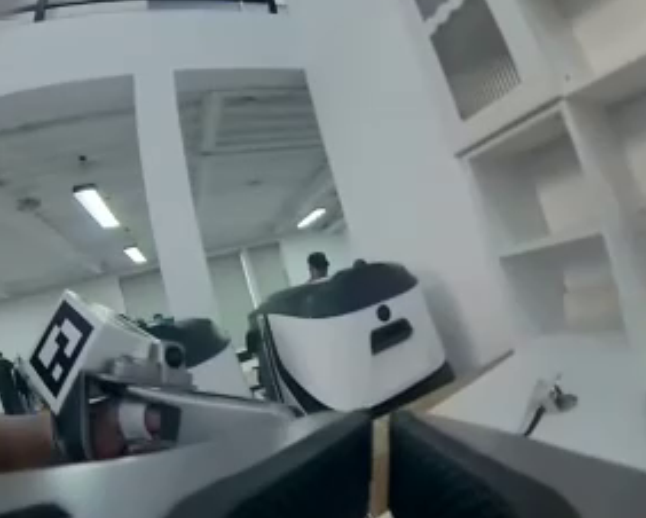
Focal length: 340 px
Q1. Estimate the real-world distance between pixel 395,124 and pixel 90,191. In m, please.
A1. 2.548 m.

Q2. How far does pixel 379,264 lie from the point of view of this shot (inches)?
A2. 43.8 in.

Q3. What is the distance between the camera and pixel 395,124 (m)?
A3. 1.352 m.

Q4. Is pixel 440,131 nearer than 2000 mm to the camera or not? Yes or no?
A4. Yes.

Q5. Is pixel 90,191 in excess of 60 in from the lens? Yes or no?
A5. Yes.

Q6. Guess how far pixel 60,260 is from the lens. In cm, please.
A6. 400.0 cm.

